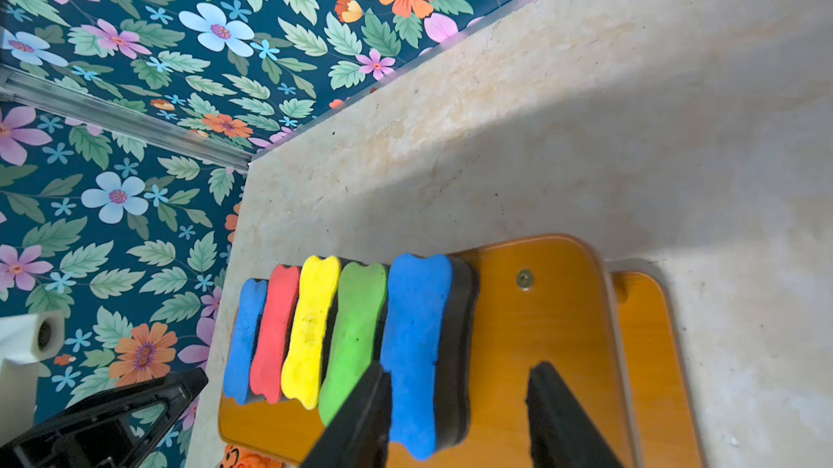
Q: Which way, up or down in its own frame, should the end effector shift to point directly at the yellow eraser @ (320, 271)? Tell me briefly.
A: Move down.
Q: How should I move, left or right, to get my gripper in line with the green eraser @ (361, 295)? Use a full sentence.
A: For alignment with the green eraser @ (361, 295), the direction of travel is left.
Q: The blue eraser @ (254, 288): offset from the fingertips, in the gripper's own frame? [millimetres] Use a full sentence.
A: The gripper should go 136 mm left, 81 mm down and 121 mm forward.
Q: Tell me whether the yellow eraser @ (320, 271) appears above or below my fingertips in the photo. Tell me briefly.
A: The yellow eraser @ (320, 271) appears above the fingertips in the photo.
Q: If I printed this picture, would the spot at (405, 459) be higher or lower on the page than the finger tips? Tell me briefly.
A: In the picture, the spot at (405, 459) appears lower than the finger tips.
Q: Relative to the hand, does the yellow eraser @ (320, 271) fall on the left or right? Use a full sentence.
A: Relative to the gripper, the yellow eraser @ (320, 271) is on the left.
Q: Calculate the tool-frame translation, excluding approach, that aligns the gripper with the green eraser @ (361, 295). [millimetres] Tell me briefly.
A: Move the gripper 43 mm left and 35 mm down.
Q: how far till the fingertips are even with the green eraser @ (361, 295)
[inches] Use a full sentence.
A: Only counting the approach direction, the green eraser @ (361, 295) is forward of the fingertip plane by 2.6 in.
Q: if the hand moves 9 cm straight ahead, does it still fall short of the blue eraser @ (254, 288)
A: yep
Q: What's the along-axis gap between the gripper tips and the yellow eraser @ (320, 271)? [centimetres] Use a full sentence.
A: In the pointing direction, the distance still to close between the jaws and the yellow eraser @ (320, 271) is 9.2 cm.
